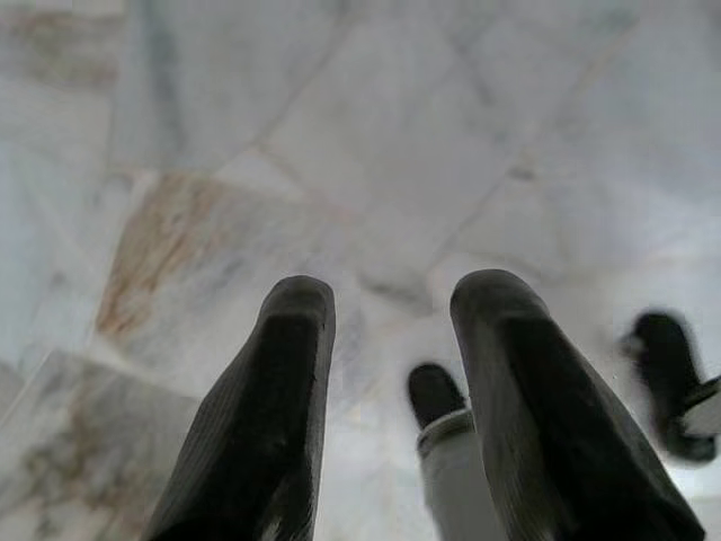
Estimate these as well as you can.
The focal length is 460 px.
The point at (136,317) — depth? (in metres) Digits only. 0.673
Give an estimate of the distance between the point at (152,397) and the point at (136,317). (in metres) Digits only. 0.120
What is the direct line distance between the point at (473,145) and the point at (60,293)? (in metres) Digits only. 0.649
distance from camera to the point at (473,145)? (in metres) Digits only. 0.629
Depth reading at the point at (96,43)? (in metres) Digits only. 0.792
i need the depth for the point at (60,293)
(in metres) Digits only. 0.688
what is distance of the point at (328,268) to the camera
(in metres) Digits only. 0.644
